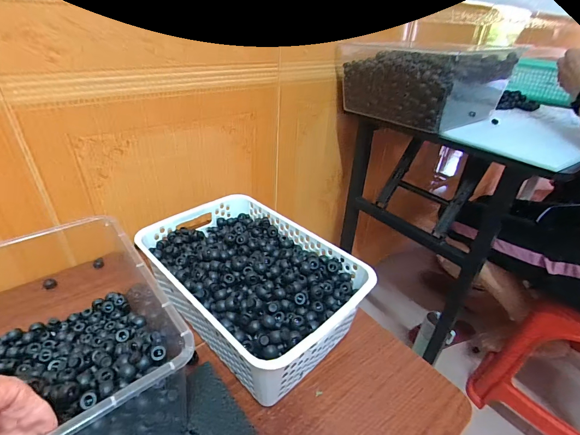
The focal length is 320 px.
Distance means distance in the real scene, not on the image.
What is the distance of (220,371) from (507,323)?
758mm

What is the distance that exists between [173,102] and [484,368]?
3.461ft

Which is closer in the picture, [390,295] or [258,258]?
[258,258]

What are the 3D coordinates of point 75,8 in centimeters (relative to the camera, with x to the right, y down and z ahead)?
(-28.3, -27.5, 41.6)

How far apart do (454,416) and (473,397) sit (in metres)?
0.682

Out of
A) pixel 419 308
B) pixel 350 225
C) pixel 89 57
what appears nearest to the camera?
pixel 89 57

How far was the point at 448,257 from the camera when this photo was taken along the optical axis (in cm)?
70.8

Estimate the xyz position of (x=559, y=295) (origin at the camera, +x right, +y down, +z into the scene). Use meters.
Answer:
(0.589, 0.171, 0.691)

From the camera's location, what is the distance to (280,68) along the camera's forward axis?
0.640 meters

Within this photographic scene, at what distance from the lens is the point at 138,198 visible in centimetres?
58.3

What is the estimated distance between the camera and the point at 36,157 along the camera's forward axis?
46.3 cm

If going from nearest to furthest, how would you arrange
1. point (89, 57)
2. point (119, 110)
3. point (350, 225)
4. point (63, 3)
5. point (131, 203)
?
1. point (63, 3)
2. point (89, 57)
3. point (119, 110)
4. point (131, 203)
5. point (350, 225)

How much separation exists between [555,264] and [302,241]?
0.541 m

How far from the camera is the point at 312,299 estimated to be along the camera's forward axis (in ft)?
1.307

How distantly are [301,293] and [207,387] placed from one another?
0.161m

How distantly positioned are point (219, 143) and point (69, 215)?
290 mm

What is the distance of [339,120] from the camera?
2.611 feet

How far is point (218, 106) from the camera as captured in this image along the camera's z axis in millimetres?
601

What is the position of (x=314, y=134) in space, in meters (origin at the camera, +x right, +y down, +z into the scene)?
(0.060, -0.205, 0.785)

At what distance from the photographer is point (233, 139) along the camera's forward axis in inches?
25.63

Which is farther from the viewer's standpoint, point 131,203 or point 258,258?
point 131,203

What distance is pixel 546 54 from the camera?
1163 millimetres

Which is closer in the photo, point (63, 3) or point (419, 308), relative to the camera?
point (63, 3)
